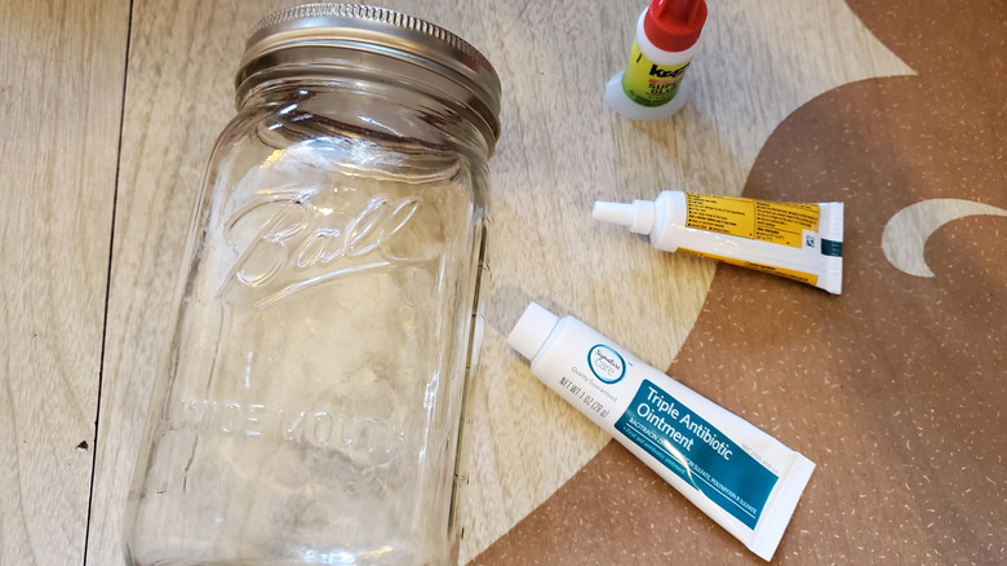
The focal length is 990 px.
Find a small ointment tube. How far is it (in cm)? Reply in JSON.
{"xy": [670, 429], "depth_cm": 35.8}
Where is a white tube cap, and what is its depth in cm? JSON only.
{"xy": [626, 215], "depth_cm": 36.3}
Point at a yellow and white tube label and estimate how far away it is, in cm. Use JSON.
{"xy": [753, 219], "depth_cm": 36.2}
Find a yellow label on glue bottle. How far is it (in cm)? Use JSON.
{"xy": [651, 79], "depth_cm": 35.7}
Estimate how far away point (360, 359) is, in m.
0.332
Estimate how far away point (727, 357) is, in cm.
37.4
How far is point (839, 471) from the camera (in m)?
0.369
